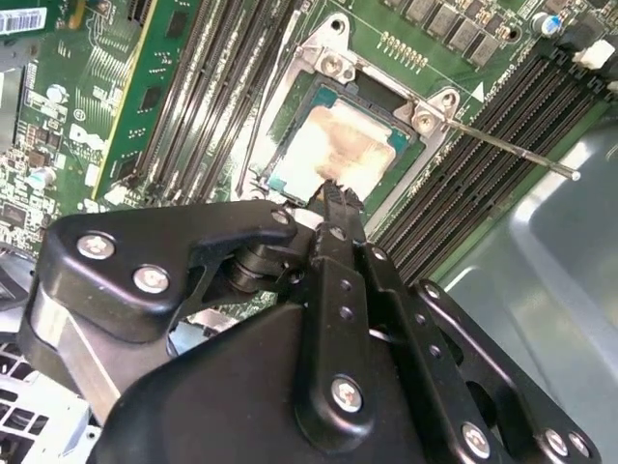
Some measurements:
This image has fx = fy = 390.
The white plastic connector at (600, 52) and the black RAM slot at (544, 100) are 2.7 centimeters apart.
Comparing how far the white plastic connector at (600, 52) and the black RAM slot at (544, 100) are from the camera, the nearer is the white plastic connector.
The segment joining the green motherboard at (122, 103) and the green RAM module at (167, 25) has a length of 3.1 centimeters.
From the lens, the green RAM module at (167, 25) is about 13.0 centimeters away.
